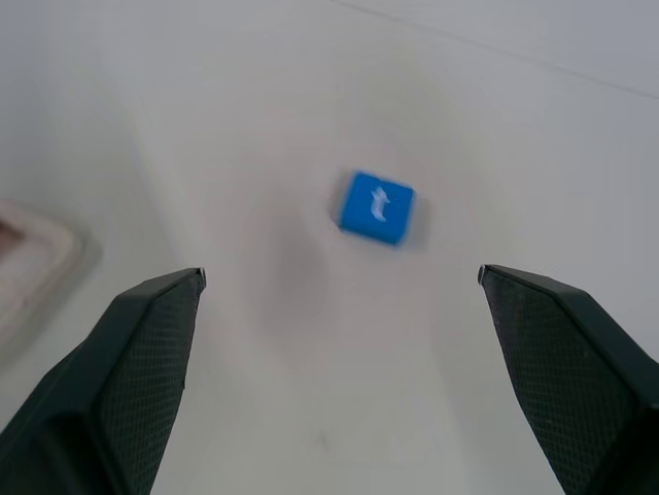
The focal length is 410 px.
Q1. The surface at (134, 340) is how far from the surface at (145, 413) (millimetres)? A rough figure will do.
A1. ~14 mm.

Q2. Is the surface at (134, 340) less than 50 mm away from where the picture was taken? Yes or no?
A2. No.

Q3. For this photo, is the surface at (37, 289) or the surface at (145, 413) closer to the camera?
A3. The surface at (145, 413).

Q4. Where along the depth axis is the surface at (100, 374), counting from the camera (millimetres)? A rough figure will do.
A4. ~58 mm.

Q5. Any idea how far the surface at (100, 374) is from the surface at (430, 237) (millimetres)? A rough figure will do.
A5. ~166 mm.

